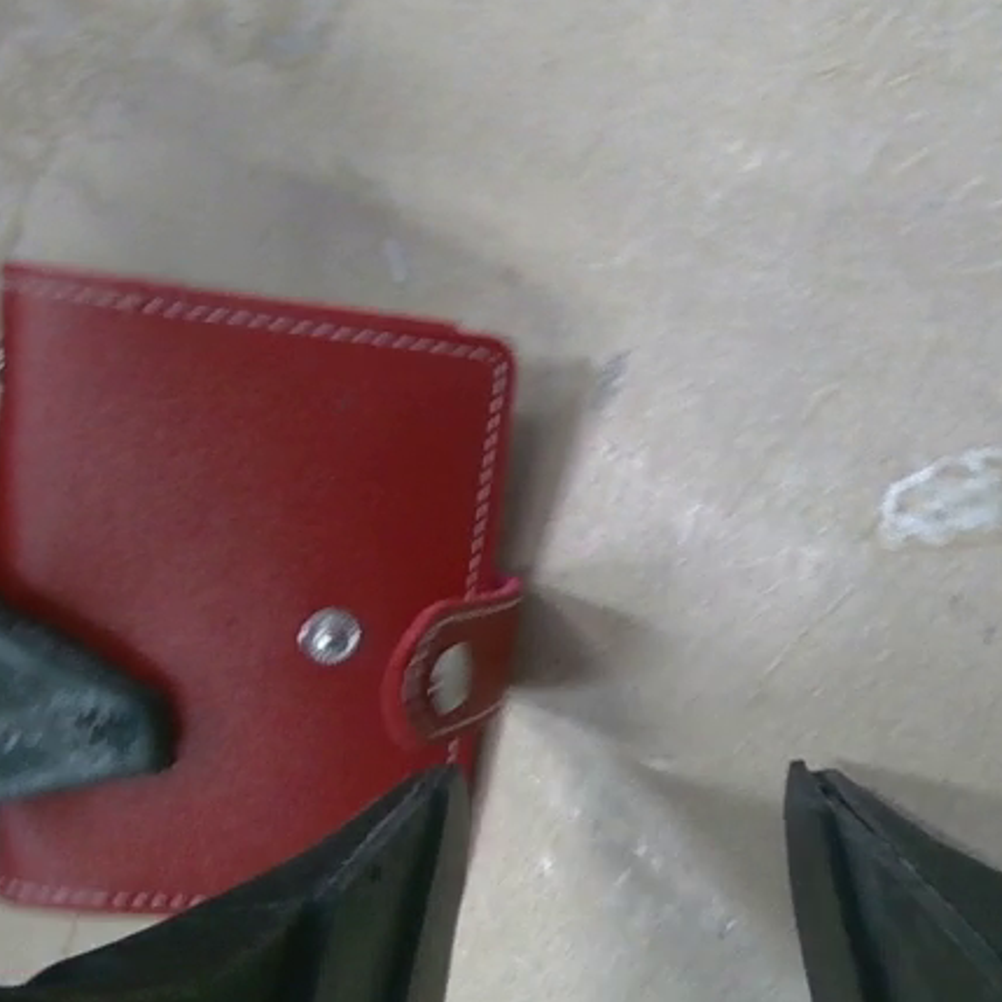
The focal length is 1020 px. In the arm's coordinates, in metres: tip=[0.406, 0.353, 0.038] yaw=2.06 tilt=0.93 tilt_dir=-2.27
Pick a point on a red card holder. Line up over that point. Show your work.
Red card holder: pixel (253, 442)
Spot straight below the gripper: (684, 735)
Gap right in the picture: about -0.055 m
Gap up in the picture: about 0.046 m
Picture right, in the arm's axes = (cos(yaw), sin(yaw)) = (cos(2.06), sin(2.06)) = (-0.470, 0.883)
Picture up, in the arm's axes = (-sin(yaw), cos(yaw)) = (-0.883, -0.470)
Move = gap right * picture right + gap up * picture up = -0.055 * (-0.470, 0.883) + 0.046 * (-0.883, -0.470) = (-0.015, -0.070) m
Goal = tip + move = (0.406, 0.353) + (-0.015, -0.070) = (0.391, 0.283) m
Distance to move = sqrt((-0.015)^2 + (-0.070)^2) = 0.072 m
Lined up before moving (within 0.02 m)? 0.072 >= 0.02, so no
